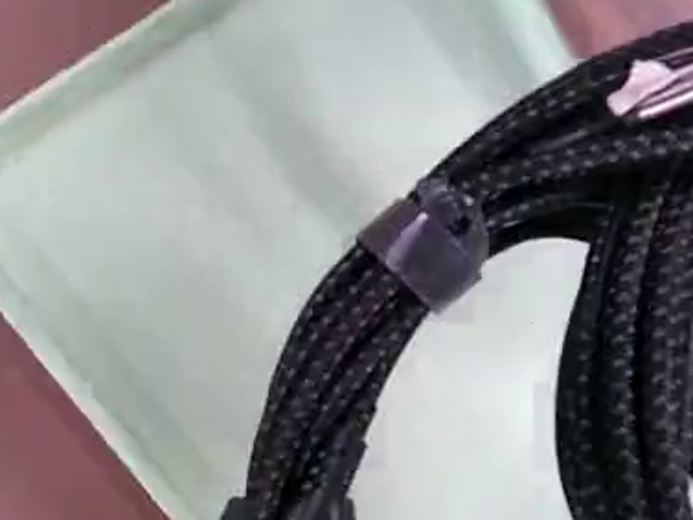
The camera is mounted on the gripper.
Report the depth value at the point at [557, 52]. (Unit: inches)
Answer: ~13.1 in
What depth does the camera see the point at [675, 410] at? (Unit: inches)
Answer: ~4.5 in
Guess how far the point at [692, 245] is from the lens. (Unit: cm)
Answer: ~11.8 cm
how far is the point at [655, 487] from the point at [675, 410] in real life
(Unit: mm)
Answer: ~14 mm
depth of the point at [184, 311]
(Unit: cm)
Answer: ~31.4 cm
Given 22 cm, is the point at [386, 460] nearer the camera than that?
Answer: No
